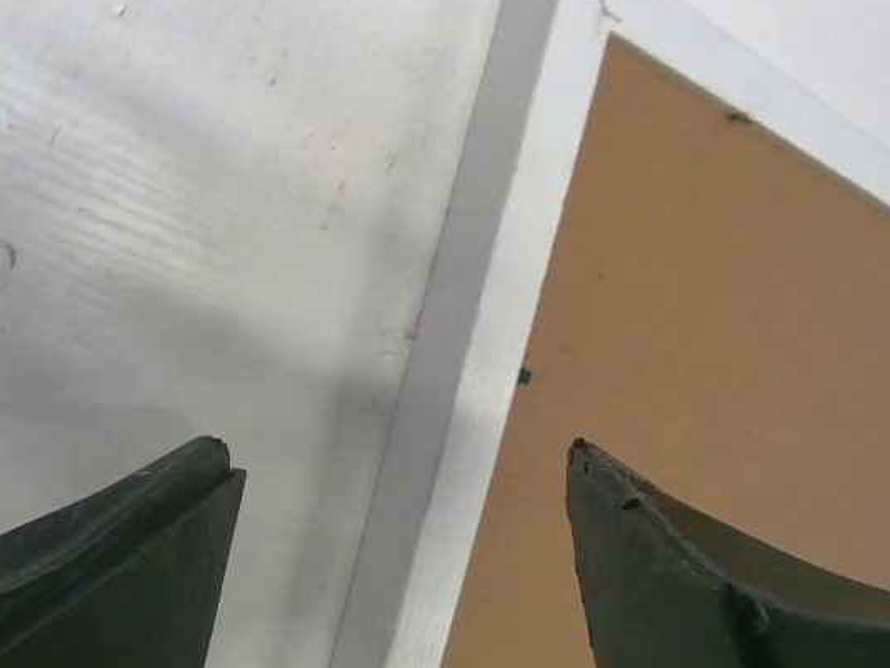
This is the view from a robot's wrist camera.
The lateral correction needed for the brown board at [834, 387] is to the right.
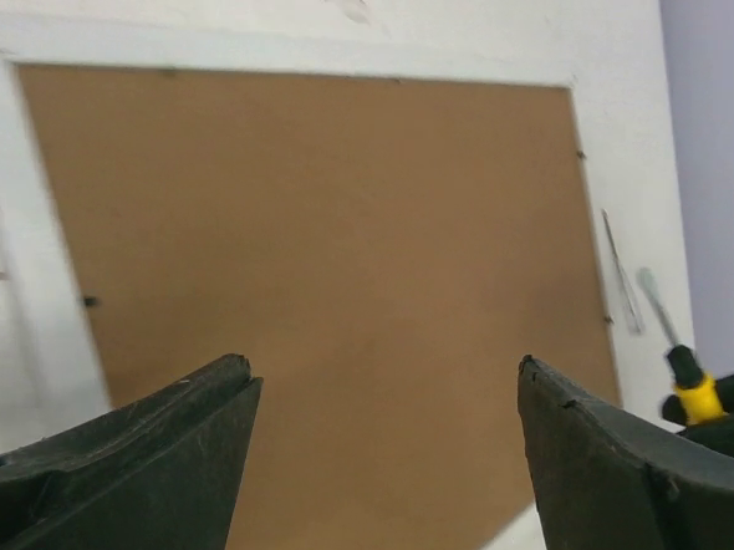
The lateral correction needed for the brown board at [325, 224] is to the left.
